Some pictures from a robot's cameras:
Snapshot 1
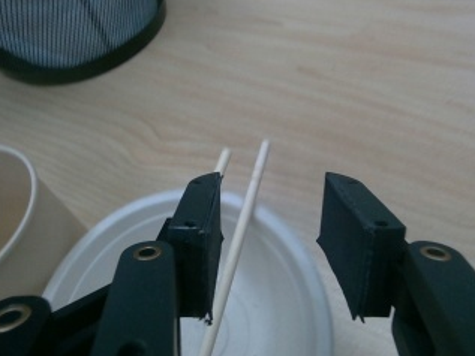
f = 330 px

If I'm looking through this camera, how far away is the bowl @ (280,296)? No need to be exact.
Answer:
0.17 m.
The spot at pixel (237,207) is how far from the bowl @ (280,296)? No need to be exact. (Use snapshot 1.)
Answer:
0.05 m.
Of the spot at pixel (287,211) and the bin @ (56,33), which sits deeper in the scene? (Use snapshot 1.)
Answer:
The bin @ (56,33).
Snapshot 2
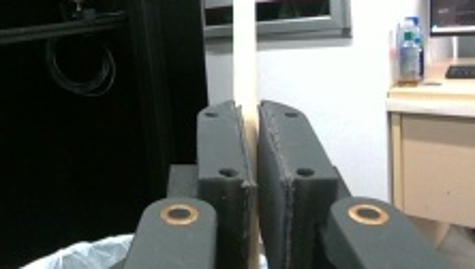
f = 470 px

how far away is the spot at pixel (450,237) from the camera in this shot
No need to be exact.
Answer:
1.94 m.
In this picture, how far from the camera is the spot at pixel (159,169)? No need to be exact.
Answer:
1.63 m.
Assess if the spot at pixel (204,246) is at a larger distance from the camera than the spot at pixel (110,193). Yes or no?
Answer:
No.
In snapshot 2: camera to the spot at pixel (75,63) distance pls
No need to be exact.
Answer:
1.48 m.
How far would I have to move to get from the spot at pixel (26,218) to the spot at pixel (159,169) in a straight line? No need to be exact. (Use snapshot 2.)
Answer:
0.46 m.
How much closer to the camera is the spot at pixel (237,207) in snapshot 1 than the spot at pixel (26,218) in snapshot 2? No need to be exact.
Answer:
1.23 m.
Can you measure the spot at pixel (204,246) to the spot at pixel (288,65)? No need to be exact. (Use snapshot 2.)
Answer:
1.56 m.
